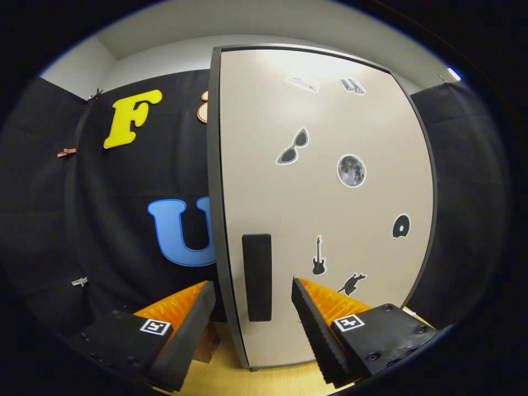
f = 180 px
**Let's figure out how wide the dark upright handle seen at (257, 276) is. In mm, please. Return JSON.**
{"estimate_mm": 33}

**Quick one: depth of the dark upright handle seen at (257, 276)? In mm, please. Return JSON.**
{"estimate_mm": 209}

